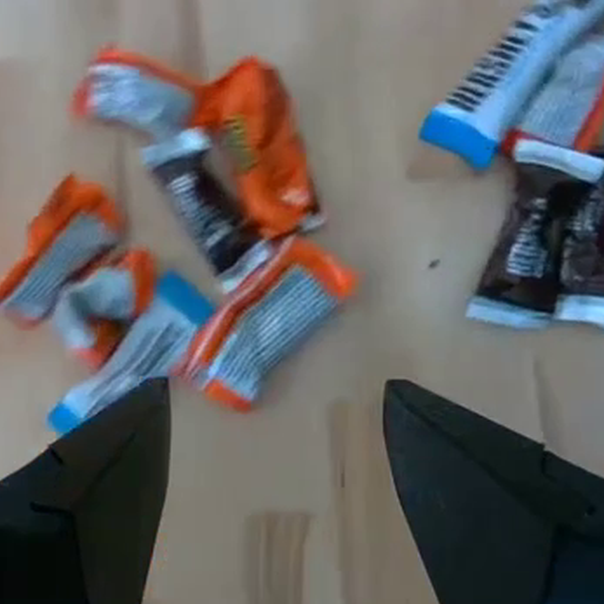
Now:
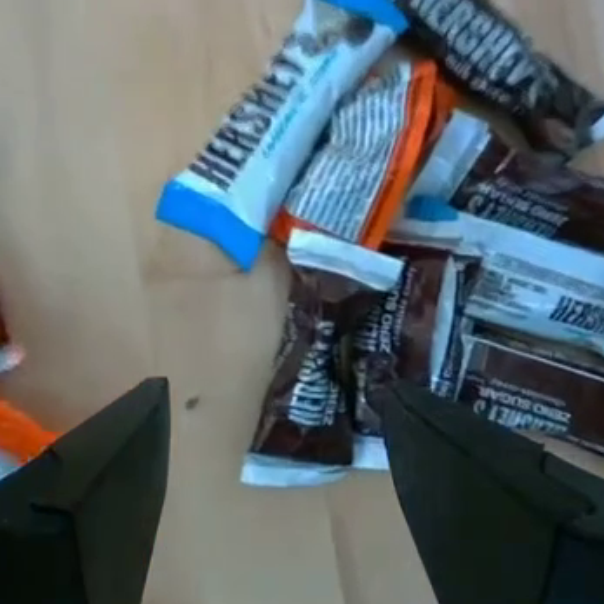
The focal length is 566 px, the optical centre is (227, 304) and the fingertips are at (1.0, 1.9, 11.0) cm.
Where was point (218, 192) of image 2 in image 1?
[465, 115]
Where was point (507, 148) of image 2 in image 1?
out of view
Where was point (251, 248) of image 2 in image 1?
[487, 156]
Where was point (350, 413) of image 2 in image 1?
[556, 275]
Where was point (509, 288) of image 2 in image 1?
out of view
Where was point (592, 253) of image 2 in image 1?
out of view
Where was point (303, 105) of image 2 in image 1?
[536, 53]
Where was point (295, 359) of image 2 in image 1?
[515, 230]
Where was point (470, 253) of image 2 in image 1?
out of view
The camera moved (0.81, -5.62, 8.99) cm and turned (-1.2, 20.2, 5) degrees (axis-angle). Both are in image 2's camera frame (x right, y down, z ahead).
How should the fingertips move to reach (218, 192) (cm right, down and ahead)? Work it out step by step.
In image 1: (465, 115)
Lens distortion: small
Without the rotation = (465, 115) rotated by (1.2, -20.2, -5) degrees = (238, 106)
Shift in y = 106 − 192 = -86 px
Pixels from centre = 106 − 304 = -198 px
Depth = (focal length × move down − pixels from centre × move ahead) ÷ shift = (566 × (-5.62) − (-198) × 8.99) ÷ (-86) = (-3180.92 − (-1780.02)) ÷ (-86) = -1400.9 ÷ (-86) = 16.3 cm
Right of the camera = (x − centre x) × depth ÷ focal length = (218 − 227) × 16.3 ÷ 566 = -0.3 cm
Down from the camera = (y − centre y) × depth ÷ focal length = (192 − 304) × 16.3 ÷ 566 = -3.2 cm
Offset = (right, down, depth) − fingertips = (-0.3, -3.2, 16.3) − (1.0, 1.9, 11.0) = (-1.3, -5.1, 5.3) cm
Between the fingers? no
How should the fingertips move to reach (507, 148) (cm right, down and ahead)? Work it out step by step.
In image 1: out of view, so can't triangulate
Depth by eye ≈ 16.4 cm
Right of the camera = (x − centre x) × depth ÷ focal length = (507 − 227) × 16.4 ÷ 566 = 8.1 cm
Down from the camera = (y − centre y) × depth ÷ focal length = (148 − 304) × 16.4 ÷ 566 = -4.5 cm
Offset = (right, down, depth) − fingertips = (8.1, -4.5, 16.4) − (1.0, 1.9, 11.0) = (7.1, -6.4, 5.4) cm
Between the fingers? no
